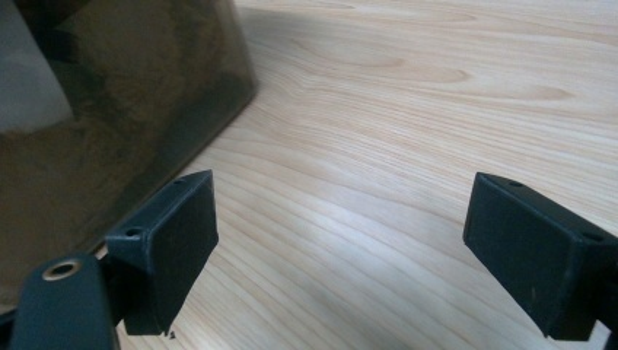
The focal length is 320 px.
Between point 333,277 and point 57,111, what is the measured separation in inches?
5.35

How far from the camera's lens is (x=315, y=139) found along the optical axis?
18.3 centimetres

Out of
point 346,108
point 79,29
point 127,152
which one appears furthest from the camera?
point 346,108

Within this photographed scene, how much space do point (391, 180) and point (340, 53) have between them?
0.120 metres

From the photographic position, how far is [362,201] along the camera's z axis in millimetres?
152

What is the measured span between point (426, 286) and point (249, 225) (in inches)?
3.35

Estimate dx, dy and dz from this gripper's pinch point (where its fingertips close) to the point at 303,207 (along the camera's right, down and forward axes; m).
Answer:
(-0.011, 0.010, 0.045)

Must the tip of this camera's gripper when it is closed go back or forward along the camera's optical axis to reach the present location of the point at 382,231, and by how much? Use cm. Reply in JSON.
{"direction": "forward", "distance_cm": 2.9}

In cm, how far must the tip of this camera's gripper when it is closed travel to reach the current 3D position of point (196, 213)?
4.8

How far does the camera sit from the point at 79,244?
0.154 m

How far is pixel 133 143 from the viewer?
0.534 ft

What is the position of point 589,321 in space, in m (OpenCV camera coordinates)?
(0.057, 0.030, 0.064)

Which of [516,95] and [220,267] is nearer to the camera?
[220,267]

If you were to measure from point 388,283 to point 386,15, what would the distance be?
0.211 meters

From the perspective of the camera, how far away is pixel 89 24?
13.3 centimetres

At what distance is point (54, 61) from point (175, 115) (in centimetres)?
5.8

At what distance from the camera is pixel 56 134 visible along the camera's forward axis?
13.5cm

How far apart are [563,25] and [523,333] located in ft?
0.625

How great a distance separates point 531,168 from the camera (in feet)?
0.466

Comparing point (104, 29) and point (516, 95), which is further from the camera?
point (516, 95)

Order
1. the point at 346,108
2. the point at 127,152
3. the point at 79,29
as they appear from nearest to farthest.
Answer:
the point at 79,29, the point at 127,152, the point at 346,108

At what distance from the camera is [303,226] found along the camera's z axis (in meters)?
0.151

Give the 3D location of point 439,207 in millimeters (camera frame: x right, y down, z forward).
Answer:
(58, 15, 141)

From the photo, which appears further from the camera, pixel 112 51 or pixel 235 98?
pixel 235 98

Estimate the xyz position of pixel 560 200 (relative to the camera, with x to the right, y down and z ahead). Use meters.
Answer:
(0.104, 0.011, 0.130)

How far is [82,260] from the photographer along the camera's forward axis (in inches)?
2.46

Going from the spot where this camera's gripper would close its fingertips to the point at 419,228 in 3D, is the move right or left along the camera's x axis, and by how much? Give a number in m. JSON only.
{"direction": "right", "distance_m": 0.039}
